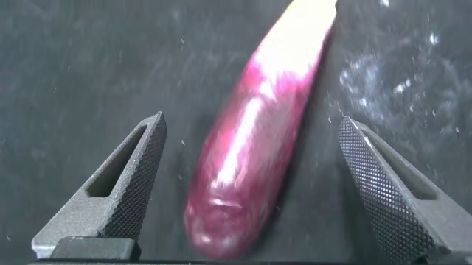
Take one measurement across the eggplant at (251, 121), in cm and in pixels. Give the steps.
Physical size ≈ 3.8 cm
Opposite edges: (223, 112), (296, 136)
Size in the image = √((296 − 223)² + (136 − 112)²) = 77 px
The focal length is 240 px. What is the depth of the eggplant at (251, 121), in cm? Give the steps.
Depth = focal length × physical size / size in the image = 240 × 3.8 / 77 = 11.8 cm
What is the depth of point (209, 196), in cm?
10.6
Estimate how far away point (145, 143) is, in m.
0.104
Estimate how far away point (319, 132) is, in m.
0.144
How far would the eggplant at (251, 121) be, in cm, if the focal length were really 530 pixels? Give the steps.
Depth = focal length × physical size / size in the image = 530 × 3.8 / 77 = 26.2 cm
